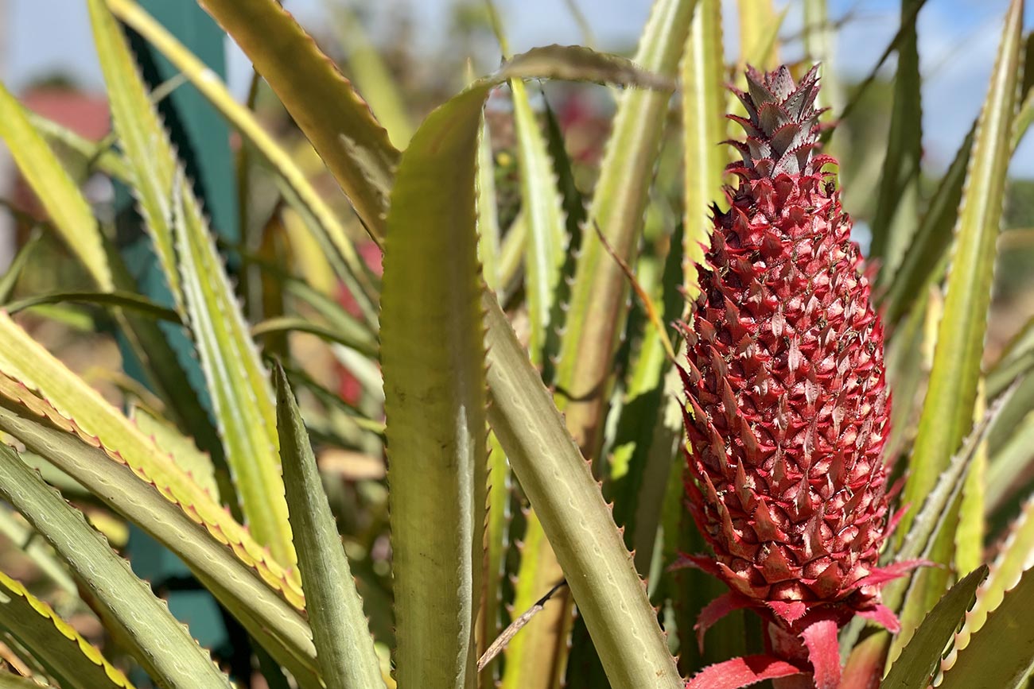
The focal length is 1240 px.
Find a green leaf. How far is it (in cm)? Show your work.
Location: (231, 377)
Edges: (179, 179), (288, 563)
Apparent size = sqrt((288 - 179)^2 + (563 - 179)^2) = 399 px
True size: about 19.1 cm
Distance from the camera = focal length * true size / apparent size = 1240 * 19.1 / 399 = 59.4 cm
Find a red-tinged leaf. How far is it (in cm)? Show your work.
Location: (892, 572)
Edges: (857, 584), (930, 562)
Apparent size = sqrt((930 - 857)^2 + (584 - 562)^2) = 76 px
True size: about 2.8 cm
Distance from the camera = focal length * true size / apparent size = 1240 * 2.8 / 76 = 45.7 cm
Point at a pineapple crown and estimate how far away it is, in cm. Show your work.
Location: (779, 125)
Edges: (774, 178), (784, 65)
Apparent size = sqrt((784 - 774)^2 + (178 - 65)^2) = 113 px
True size: about 4.0 cm
Distance from the camera = focal length * true size / apparent size = 1240 * 4.0 / 113 = 43.9 cm
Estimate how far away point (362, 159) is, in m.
0.370
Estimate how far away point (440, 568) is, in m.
0.376
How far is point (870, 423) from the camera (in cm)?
43.9
